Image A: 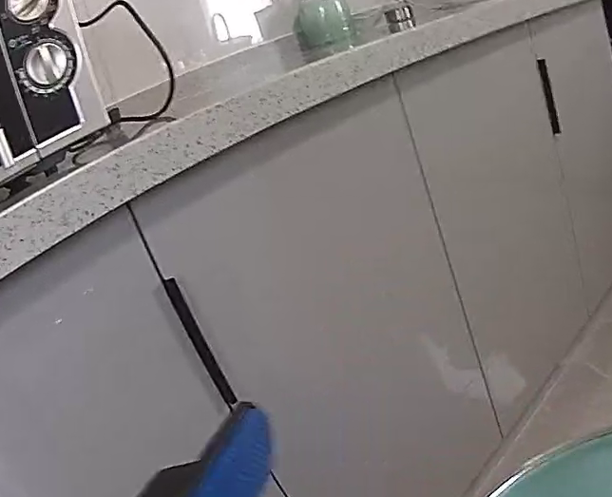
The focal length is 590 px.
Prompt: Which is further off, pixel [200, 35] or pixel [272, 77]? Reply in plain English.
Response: That's pixel [200, 35].

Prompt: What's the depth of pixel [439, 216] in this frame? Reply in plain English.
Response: Its depth is about 0.814m.

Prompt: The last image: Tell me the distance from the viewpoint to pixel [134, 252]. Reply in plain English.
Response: Roughly 0.532m.

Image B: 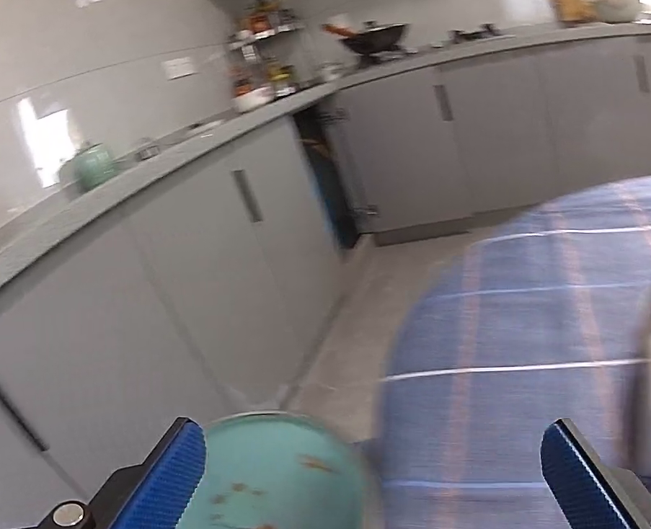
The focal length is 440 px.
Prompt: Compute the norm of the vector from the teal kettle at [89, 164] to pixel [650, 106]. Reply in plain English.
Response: Close to 2.017m.

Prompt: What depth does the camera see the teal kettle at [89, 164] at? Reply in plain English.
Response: 1.229m, roughly.

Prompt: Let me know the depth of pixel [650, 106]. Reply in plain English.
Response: I'd estimate 1.323m.

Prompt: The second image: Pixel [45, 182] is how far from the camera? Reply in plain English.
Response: Its depth is about 1.173m.

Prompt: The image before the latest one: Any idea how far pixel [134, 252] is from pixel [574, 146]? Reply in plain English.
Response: It comes to 0.913m.

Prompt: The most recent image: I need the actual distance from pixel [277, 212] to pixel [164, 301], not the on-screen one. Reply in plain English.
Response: Roughly 0.518m.

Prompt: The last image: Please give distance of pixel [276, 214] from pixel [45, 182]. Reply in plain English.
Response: Best guess: 0.753m.

